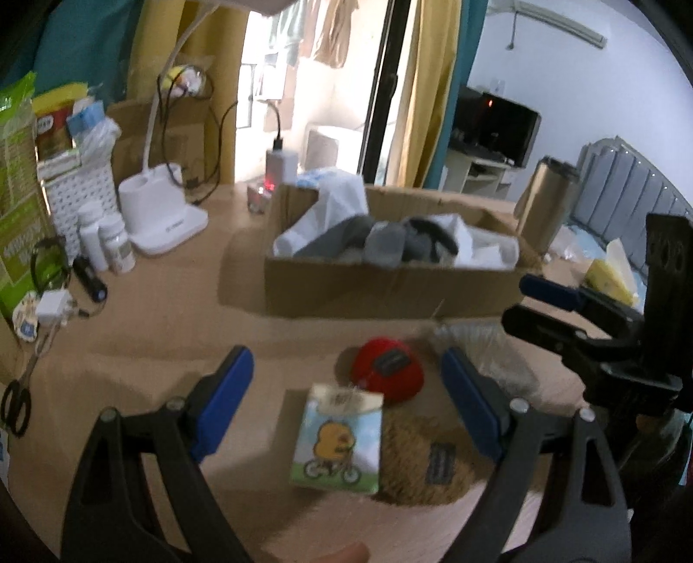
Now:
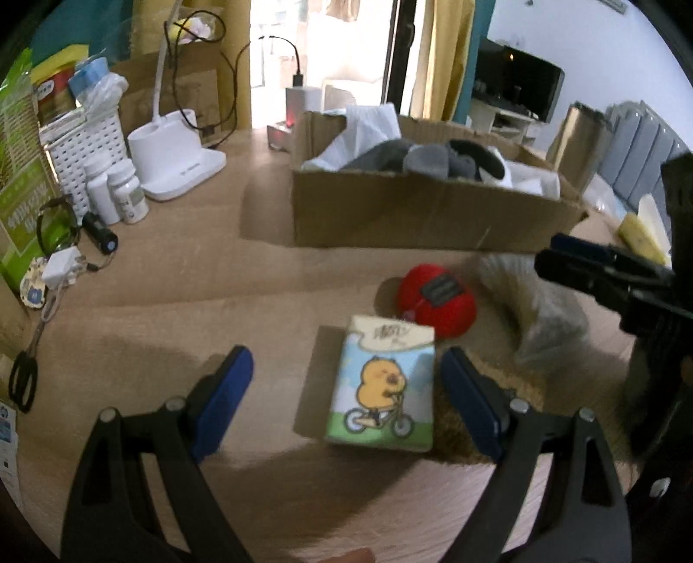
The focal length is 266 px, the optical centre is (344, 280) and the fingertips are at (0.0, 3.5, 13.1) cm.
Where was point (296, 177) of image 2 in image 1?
[267, 262]
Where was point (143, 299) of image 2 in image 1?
[132, 350]
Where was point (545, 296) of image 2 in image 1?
[491, 361]
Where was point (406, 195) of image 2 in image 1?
[363, 279]
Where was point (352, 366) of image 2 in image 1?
[311, 426]
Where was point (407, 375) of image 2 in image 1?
[356, 435]
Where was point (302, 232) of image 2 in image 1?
[272, 305]
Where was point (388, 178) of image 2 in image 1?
[346, 266]
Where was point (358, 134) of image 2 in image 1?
[328, 208]
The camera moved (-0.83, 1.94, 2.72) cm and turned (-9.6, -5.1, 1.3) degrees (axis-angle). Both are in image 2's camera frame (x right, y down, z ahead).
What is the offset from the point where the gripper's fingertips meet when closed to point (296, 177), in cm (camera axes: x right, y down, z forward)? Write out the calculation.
Match in image 1: (267, 262)
Lens distortion: too large to triangulate
Depth ≈ 14.2 cm
Right of the camera ≈ -2.7 cm
Down from the camera ≈ -5.8 cm
From the fingertips = (right, down, depth) - fingertips = (-2.7, -5.8, 14.2) - (0.0, 3.5, 13.1) = (-2.7, -9.3, 1.1) cm
Is that point where the fingertips would close? no
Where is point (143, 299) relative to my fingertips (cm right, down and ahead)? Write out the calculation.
Match in image 1: (132, 350)
Lens distortion: too large to triangulate
Depth ≈ 15.3 cm
Right of the camera ≈ -14.6 cm
Down from the camera ≈ 1.4 cm
From the fingertips = (right, down, depth) - fingertips = (-14.6, 1.4, 15.3) - (0.0, 3.5, 13.1) = (-14.6, -2.1, 2.2) cm
Is that point where the fingertips would close? no
